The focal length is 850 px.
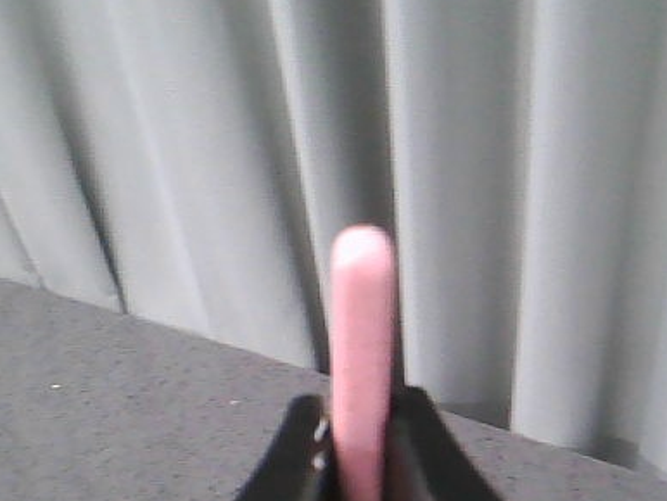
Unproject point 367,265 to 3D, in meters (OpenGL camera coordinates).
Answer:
(0.004, -0.002, -0.091)

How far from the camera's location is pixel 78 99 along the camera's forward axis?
26.92 inches

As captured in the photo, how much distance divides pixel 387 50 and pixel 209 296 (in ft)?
0.92

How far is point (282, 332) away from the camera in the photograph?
69.0cm

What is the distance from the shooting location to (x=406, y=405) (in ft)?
0.35

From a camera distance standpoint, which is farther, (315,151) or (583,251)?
(315,151)

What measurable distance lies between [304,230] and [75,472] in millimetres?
240

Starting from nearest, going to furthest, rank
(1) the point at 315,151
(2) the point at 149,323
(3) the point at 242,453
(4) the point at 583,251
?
(4) the point at 583,251, (1) the point at 315,151, (3) the point at 242,453, (2) the point at 149,323

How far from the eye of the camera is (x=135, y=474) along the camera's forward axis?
24.21 inches

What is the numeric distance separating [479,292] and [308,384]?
16.1 cm

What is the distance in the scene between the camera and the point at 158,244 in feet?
2.35

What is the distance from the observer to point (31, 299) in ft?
2.65

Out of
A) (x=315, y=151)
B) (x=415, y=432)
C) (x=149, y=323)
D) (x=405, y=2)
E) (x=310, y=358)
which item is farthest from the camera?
(x=149, y=323)

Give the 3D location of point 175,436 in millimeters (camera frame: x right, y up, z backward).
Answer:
(-118, -138, -643)

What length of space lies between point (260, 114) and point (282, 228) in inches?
3.67

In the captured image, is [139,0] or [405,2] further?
[139,0]

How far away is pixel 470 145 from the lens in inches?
21.53

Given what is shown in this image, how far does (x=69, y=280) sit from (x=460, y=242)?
0.38 metres

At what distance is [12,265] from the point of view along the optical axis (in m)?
0.81

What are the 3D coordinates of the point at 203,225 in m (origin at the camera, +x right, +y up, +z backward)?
(-0.100, 0.019, -0.654)

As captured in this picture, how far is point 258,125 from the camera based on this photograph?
1.985 feet

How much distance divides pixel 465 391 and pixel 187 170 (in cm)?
27.2

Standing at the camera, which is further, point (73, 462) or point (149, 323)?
point (149, 323)
